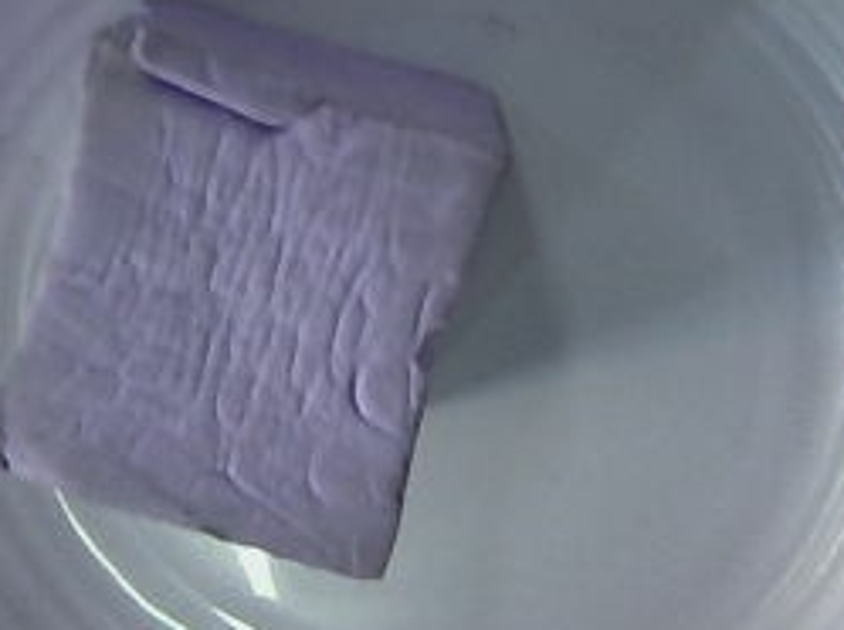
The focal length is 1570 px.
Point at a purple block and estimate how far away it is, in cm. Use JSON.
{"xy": [279, 191], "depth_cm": 22.1}
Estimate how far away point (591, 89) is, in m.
0.259
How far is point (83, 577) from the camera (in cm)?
27.8
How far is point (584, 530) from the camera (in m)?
0.278
